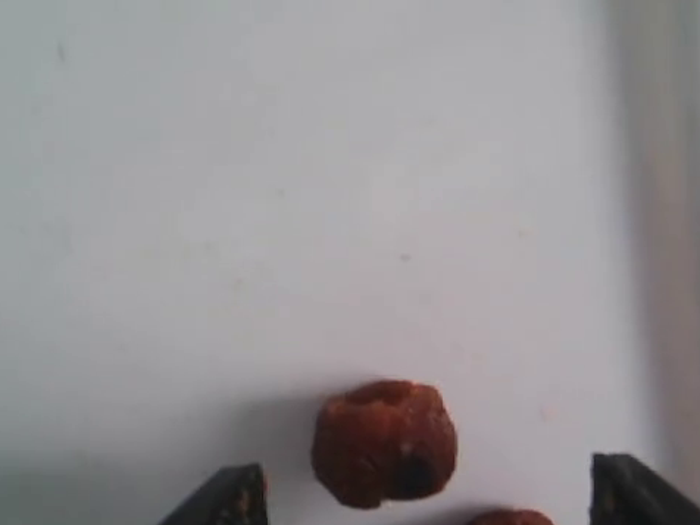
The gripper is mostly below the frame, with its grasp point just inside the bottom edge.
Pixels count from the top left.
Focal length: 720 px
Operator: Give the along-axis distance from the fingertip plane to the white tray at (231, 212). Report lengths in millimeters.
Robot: The white tray: 33 mm.
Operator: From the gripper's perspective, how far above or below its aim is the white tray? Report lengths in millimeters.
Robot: Around 43 mm up, I think.
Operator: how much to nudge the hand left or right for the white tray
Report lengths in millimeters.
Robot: Roughly 36 mm to the left.
